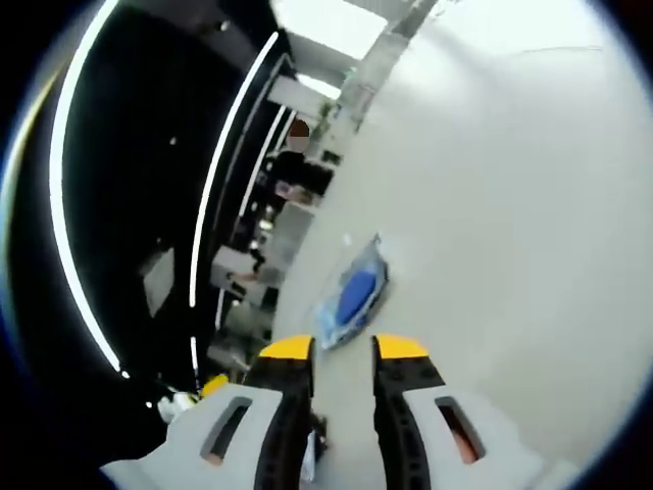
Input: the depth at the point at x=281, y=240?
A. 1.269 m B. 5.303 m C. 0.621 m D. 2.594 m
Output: A. 1.269 m
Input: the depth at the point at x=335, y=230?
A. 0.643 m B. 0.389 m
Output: A. 0.643 m
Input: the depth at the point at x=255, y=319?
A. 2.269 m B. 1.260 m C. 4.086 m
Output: C. 4.086 m
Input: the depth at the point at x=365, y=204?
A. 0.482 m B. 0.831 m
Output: A. 0.482 m
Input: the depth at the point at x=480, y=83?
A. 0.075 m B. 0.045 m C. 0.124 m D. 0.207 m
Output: D. 0.207 m
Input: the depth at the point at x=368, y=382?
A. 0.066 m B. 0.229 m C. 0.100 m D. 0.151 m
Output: B. 0.229 m
